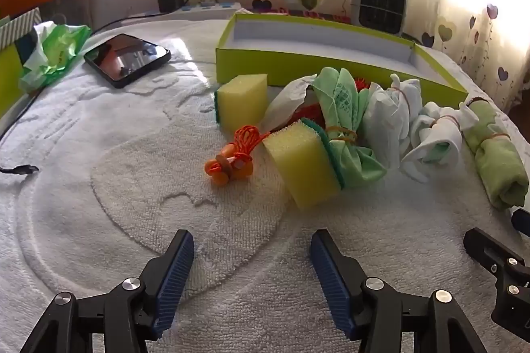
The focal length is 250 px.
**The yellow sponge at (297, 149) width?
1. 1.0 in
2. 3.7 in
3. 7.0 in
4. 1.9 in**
1. 1.0 in

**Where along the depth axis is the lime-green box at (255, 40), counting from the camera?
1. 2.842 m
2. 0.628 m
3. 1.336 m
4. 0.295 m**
4. 0.295 m

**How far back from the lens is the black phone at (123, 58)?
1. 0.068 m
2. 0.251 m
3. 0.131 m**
2. 0.251 m

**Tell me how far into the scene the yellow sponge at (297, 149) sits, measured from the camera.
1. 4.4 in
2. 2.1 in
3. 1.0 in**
1. 4.4 in

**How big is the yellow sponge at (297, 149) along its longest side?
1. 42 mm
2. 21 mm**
1. 42 mm

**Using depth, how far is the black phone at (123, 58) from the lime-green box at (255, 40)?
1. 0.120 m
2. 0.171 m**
2. 0.171 m

